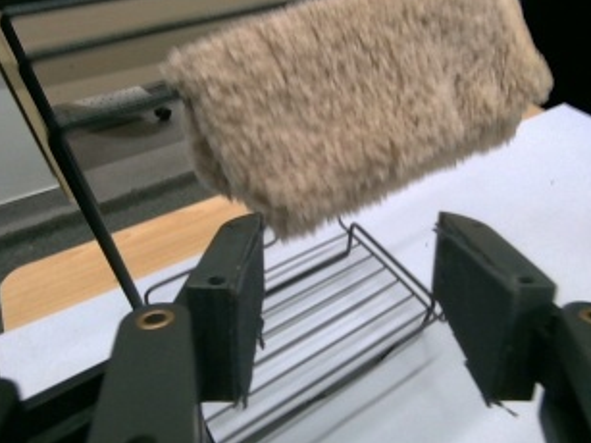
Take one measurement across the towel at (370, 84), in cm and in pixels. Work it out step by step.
Physical span ≈ 12.6 cm
Endpoints: (192, 161), (523, 19)
Span in pixels = √((523 - 192)² + (161 - 19)²) = 360 px
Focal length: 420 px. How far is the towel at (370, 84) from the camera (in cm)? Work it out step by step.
Distance = focal length · physical span / span in pixels = 420 · 12.6 / 360 = 14.7 cm
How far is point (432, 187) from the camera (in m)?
0.509
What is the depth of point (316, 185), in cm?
13.0
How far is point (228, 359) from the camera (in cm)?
7.5
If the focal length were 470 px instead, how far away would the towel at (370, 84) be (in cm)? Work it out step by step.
Distance = focal length · physical span / span in pixels = 470 · 12.6 / 360 = 16.4 cm
